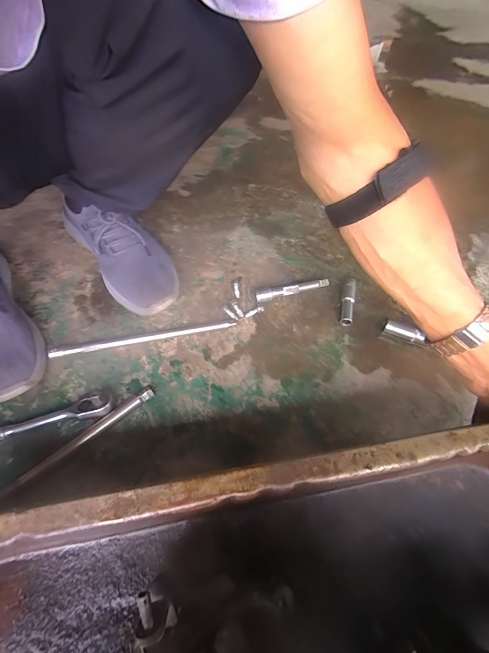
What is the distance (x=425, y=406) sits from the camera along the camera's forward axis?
42.0 cm

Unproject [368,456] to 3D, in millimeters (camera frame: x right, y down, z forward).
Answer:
(112, 118, 283)

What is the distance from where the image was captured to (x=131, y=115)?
23.2 cm

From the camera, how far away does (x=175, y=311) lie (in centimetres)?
47.1

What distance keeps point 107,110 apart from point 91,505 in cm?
30.2

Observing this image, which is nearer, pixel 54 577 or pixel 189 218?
pixel 54 577

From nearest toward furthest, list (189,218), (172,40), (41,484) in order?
(172,40) → (41,484) → (189,218)

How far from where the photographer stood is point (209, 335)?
0.451 m

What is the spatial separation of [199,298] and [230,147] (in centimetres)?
40.7

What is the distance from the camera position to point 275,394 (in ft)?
1.367

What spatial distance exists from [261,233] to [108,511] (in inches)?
18.43

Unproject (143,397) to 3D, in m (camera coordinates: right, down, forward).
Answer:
(-0.125, 0.088, 0.387)

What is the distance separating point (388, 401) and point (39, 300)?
517mm

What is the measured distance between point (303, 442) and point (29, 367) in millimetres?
349

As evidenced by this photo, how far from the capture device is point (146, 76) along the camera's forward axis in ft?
0.660

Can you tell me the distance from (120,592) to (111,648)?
0.039 m

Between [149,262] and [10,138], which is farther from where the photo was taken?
[149,262]

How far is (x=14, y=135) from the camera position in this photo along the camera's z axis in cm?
32.3

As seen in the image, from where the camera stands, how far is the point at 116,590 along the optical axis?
298mm

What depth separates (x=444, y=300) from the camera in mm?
254

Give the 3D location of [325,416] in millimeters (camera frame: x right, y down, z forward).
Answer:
(105, 117, 402)

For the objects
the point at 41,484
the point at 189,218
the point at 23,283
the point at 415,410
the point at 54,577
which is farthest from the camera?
the point at 189,218
